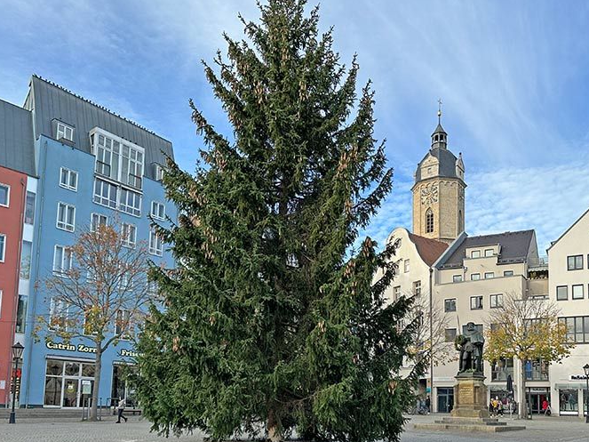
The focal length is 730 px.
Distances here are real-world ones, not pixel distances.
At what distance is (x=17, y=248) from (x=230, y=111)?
3148 centimetres

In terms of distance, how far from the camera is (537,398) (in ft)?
206

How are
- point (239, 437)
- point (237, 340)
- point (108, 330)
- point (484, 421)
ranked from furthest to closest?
point (108, 330)
point (484, 421)
point (239, 437)
point (237, 340)

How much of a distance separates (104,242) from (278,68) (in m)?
22.9

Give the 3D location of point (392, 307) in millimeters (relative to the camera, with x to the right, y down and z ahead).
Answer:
(2432, 2144, 18007)

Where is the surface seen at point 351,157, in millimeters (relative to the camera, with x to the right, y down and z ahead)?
(1364, -1513, 17391)

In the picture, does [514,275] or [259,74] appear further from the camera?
[514,275]

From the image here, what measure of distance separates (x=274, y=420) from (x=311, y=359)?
8.13 feet

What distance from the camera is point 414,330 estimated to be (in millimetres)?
17895

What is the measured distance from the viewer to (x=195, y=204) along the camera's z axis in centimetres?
1802

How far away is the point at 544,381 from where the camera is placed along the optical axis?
2443 inches

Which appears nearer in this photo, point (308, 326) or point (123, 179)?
point (308, 326)

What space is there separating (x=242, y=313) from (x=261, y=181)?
135 inches

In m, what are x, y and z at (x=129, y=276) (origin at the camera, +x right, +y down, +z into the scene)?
(-9.57, 3.19, 42.41)

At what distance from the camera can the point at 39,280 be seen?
44.6 m

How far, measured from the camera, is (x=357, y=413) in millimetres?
16533

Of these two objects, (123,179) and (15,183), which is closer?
(15,183)

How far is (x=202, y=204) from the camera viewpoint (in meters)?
17.6

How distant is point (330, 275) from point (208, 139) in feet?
15.9

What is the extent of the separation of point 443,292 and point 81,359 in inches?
1407

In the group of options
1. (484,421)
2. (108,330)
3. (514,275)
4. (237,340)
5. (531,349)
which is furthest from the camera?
(514,275)

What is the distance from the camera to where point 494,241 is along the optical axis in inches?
2899

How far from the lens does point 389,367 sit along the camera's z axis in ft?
56.1
